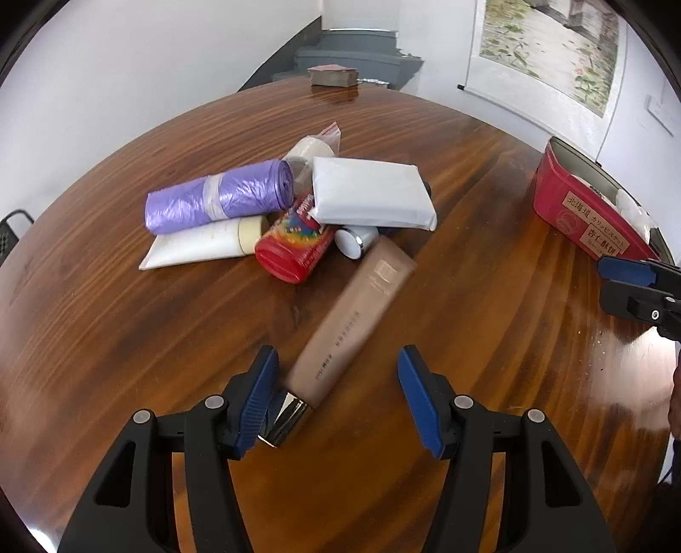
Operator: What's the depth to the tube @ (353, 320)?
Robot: Roughly 0.130 m
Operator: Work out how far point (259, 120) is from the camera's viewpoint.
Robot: Roughly 0.325 m
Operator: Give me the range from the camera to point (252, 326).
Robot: Roughly 0.139 m
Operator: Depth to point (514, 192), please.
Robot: Roughly 0.223 m
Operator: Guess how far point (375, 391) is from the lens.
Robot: Roughly 0.119 m
